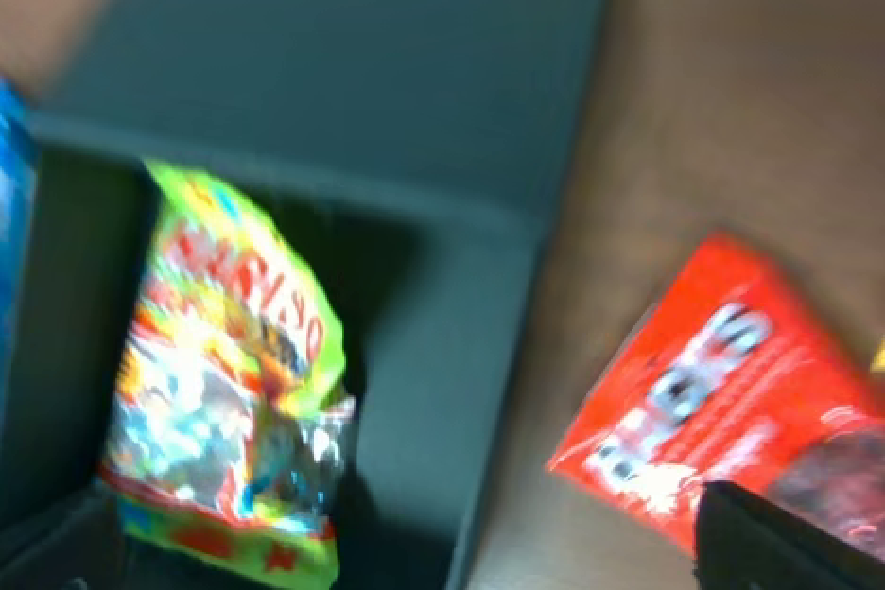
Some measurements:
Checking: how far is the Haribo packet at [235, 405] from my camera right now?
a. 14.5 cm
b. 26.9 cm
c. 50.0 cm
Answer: b.
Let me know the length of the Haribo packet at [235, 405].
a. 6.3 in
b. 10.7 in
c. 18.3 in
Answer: a.
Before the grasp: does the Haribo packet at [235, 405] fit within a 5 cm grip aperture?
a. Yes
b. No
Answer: b.
